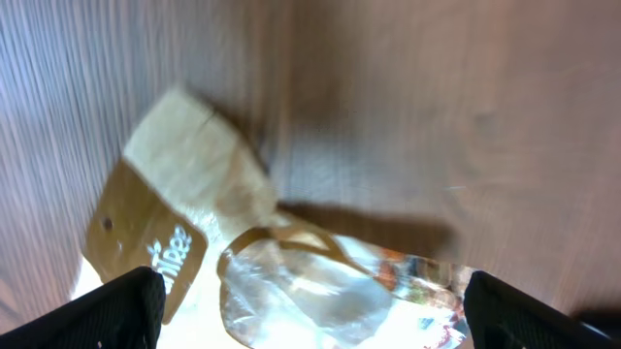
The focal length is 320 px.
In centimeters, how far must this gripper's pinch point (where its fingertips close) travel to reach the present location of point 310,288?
6.6

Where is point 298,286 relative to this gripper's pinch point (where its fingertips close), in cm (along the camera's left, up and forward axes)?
(0.6, -2.1, 6.0)

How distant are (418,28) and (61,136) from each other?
195mm

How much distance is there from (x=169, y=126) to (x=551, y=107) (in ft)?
0.74

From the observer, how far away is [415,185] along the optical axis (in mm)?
201

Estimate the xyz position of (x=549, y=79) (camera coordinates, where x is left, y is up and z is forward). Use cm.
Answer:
(-14.6, 5.9, 19.2)

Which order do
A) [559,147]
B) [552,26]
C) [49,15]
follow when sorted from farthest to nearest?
1. [559,147]
2. [552,26]
3. [49,15]

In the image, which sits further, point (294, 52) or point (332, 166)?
point (332, 166)

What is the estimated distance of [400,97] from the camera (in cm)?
18.1

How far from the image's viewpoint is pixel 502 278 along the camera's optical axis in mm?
241

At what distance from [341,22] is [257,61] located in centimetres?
4.8

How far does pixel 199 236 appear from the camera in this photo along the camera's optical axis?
14.3cm

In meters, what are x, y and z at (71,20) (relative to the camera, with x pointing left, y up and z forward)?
(0.110, 0.071, 0.143)

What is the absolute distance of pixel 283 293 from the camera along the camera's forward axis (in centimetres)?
15.3

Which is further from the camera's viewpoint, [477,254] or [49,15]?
[477,254]

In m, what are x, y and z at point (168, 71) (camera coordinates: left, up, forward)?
(0.072, 0.052, 0.156)

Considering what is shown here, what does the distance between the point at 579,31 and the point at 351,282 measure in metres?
0.20

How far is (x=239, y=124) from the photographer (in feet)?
0.56

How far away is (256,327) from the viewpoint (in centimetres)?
15.6

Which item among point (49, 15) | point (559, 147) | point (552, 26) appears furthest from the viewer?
point (559, 147)

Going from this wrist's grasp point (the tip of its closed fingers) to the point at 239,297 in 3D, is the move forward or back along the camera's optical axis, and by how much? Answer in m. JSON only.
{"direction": "forward", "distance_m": 0.054}

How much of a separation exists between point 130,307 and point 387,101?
154 millimetres

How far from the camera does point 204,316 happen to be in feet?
0.50

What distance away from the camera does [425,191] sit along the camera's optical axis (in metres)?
0.20

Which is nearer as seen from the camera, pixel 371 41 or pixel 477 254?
pixel 371 41

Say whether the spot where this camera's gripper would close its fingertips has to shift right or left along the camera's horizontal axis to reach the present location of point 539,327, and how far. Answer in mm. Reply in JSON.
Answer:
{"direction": "right", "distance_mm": 49}

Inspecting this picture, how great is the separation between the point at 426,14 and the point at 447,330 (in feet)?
0.59
